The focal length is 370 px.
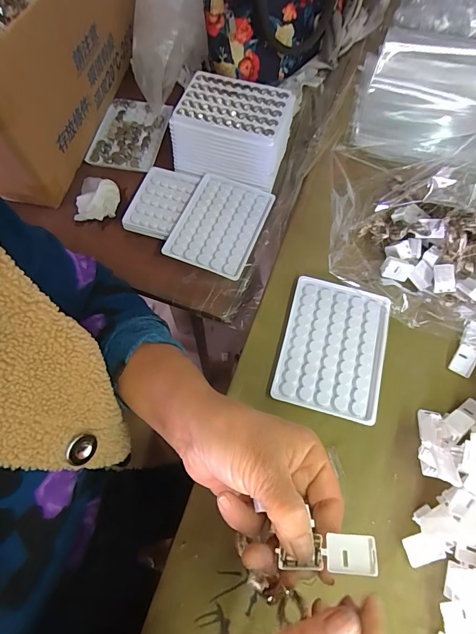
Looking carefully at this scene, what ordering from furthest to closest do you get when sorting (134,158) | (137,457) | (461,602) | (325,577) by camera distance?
1. (134,158)
2. (137,457)
3. (461,602)
4. (325,577)

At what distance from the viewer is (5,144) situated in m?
0.381

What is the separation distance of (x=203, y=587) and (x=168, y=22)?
1.951ft

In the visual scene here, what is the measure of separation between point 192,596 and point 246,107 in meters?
0.478

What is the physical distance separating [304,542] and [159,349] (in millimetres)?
175

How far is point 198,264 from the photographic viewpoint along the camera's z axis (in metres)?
0.415

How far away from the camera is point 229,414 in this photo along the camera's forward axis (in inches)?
9.72

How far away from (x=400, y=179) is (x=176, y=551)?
17.83 inches

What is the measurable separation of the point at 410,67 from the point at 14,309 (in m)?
0.548

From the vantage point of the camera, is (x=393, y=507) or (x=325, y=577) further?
(x=393, y=507)

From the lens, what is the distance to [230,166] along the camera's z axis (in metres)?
0.445

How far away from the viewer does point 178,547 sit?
0.948 ft

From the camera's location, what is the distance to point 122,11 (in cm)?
50.6

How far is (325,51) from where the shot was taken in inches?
21.19

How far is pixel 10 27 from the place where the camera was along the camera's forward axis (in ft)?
1.196

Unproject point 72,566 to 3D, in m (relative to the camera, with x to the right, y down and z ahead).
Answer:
(-0.157, 0.237, 0.351)

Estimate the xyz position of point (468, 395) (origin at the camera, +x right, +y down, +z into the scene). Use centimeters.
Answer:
(21.2, 7.3, 34.0)

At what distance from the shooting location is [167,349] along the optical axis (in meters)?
0.310

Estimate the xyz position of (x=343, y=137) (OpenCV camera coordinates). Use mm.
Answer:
(132, -226, 466)

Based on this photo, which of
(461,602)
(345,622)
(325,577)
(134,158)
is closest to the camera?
(345,622)

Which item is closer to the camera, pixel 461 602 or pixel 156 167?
pixel 461 602

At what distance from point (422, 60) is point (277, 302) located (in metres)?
0.386

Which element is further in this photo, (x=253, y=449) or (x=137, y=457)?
(x=137, y=457)
